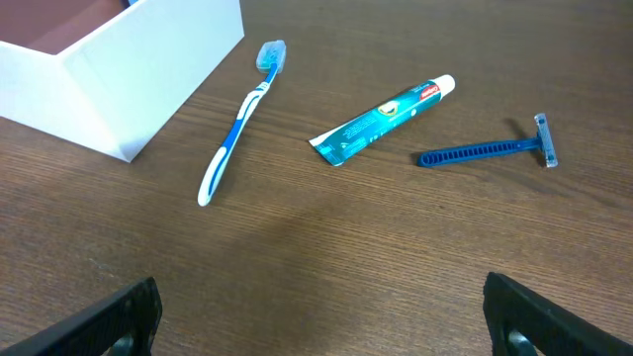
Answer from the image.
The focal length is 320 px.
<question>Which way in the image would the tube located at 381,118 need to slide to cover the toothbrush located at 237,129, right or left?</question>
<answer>Left</answer>
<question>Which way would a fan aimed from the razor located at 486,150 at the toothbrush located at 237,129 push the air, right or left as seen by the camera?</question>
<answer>Left</answer>
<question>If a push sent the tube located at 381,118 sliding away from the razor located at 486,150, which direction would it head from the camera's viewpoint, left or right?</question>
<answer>Left</answer>
